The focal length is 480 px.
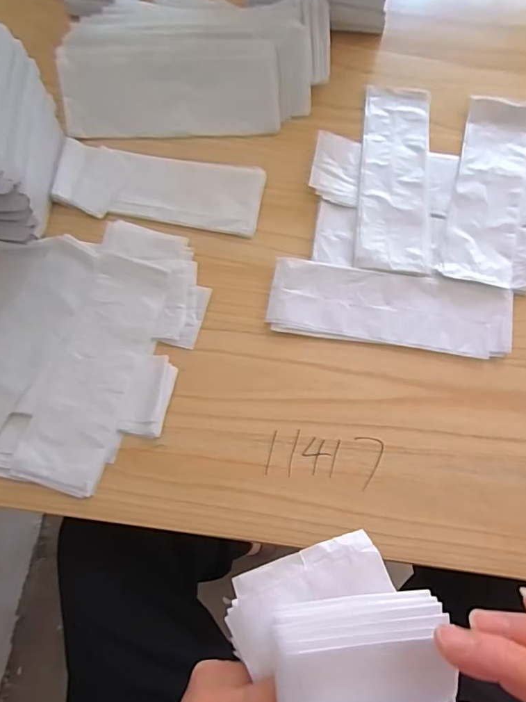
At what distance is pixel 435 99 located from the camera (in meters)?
0.619

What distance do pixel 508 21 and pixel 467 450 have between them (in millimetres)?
547

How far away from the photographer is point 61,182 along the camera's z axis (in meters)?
0.589

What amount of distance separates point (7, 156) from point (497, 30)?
0.594m

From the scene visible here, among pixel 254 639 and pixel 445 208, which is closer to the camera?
pixel 254 639

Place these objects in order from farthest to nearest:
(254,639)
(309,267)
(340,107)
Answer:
1. (340,107)
2. (309,267)
3. (254,639)

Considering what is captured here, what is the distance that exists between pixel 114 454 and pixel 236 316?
196 millimetres

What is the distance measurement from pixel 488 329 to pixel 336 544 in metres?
0.372

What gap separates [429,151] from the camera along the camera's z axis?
59.8cm

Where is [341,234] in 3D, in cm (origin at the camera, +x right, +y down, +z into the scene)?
(9.1, -12.5, 56.5)

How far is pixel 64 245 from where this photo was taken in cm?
56.6

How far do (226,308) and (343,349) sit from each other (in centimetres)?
13.7

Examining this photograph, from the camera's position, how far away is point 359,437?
0.493 metres

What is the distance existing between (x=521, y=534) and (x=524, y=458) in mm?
78

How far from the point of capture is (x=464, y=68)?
2.077ft

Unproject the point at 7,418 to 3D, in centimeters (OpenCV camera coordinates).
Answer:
(-25.7, 7.3, 50.3)

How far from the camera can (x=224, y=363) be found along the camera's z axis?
1.734 feet

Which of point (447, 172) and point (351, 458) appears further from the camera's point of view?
point (447, 172)

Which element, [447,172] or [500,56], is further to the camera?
[500,56]

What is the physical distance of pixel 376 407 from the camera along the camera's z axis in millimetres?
502

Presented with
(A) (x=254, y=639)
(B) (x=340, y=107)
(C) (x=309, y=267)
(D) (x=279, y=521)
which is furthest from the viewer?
(B) (x=340, y=107)

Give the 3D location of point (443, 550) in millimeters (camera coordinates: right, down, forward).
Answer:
(183, 203, 451)

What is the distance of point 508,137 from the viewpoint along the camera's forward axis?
0.600 metres
